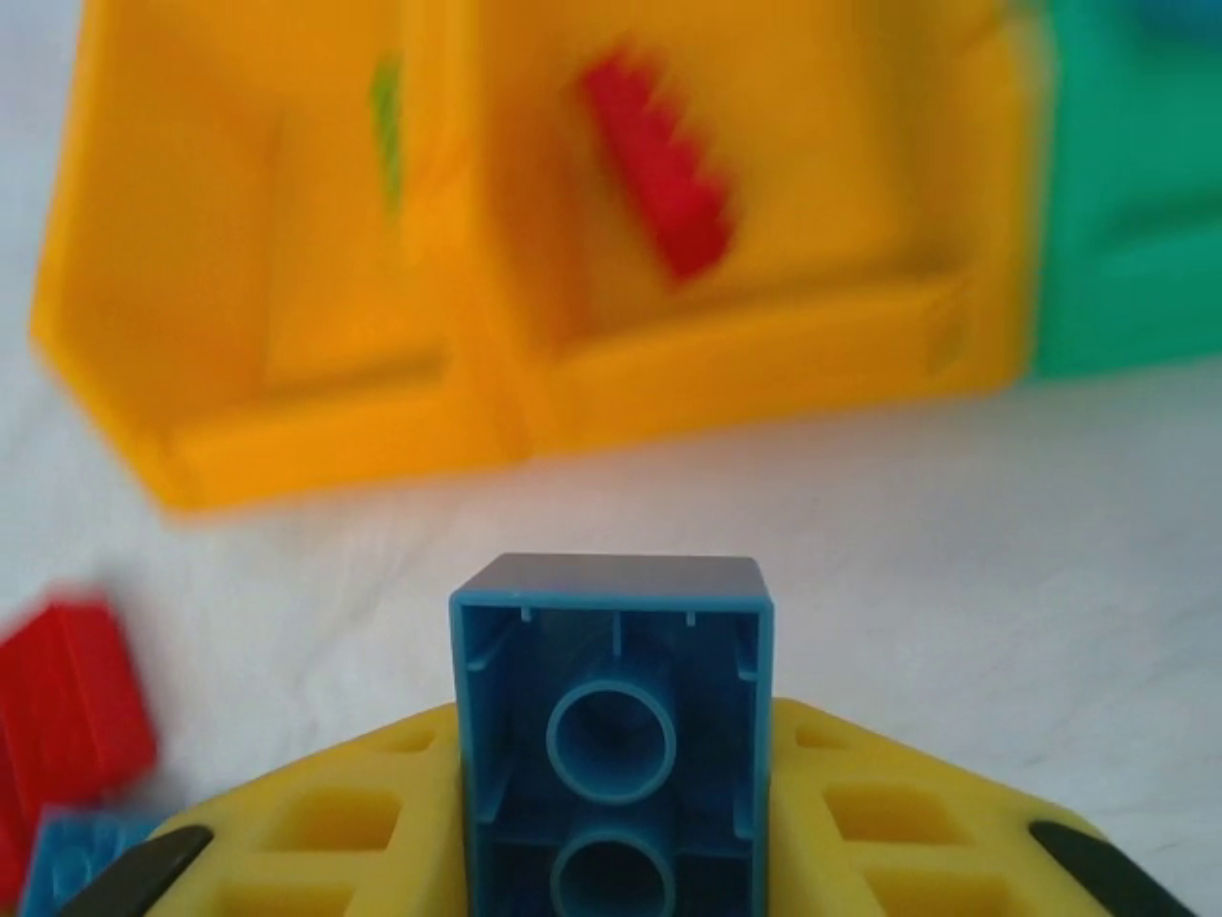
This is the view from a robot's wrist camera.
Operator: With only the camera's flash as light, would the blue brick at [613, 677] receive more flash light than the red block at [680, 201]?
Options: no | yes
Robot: yes
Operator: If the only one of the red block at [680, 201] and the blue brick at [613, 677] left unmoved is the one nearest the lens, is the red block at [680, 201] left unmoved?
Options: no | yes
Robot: no
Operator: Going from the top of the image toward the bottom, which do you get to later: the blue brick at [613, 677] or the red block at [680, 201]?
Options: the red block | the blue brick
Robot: the blue brick
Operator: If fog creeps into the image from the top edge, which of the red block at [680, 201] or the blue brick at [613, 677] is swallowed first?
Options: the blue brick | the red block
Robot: the red block
